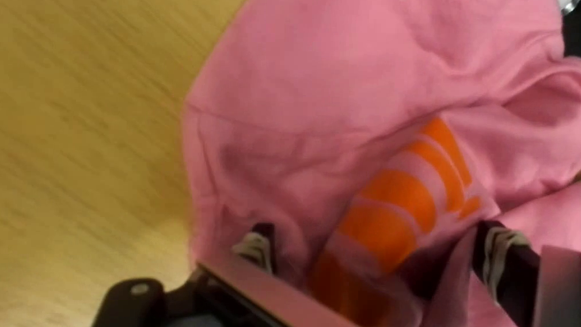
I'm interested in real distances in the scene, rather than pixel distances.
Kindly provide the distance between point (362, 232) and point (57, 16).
Roughly 11.7 centimetres in a straight line.
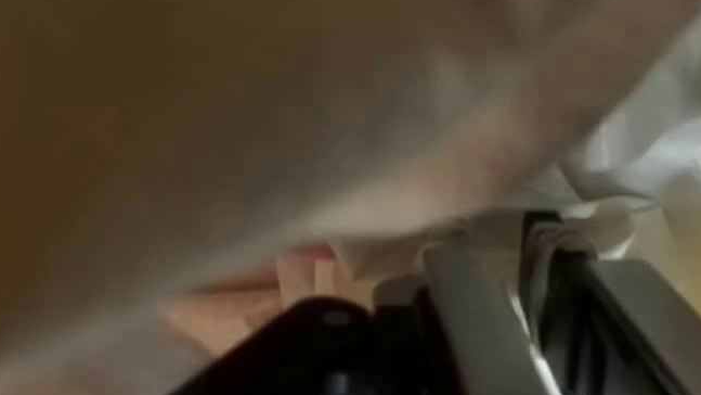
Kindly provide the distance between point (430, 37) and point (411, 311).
Roughly 4.6 centimetres in a straight line.
